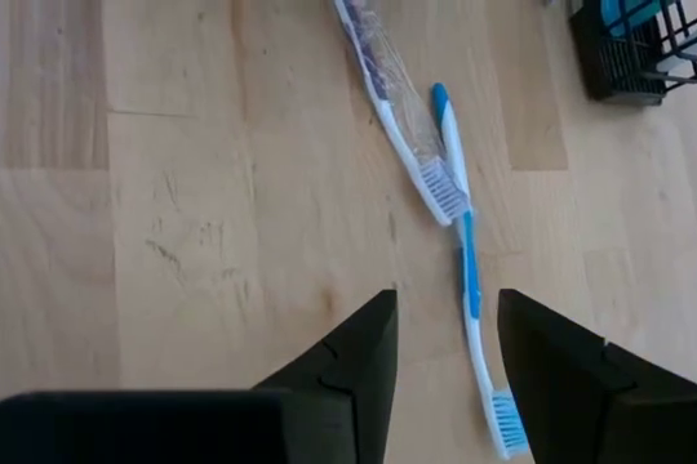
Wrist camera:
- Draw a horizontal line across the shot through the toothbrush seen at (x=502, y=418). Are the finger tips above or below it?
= above
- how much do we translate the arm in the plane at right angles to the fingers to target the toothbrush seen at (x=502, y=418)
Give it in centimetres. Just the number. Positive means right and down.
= (3.8, 10.5)
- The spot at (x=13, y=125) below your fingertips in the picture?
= no
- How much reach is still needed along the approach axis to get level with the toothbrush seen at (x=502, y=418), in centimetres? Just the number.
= 6.8
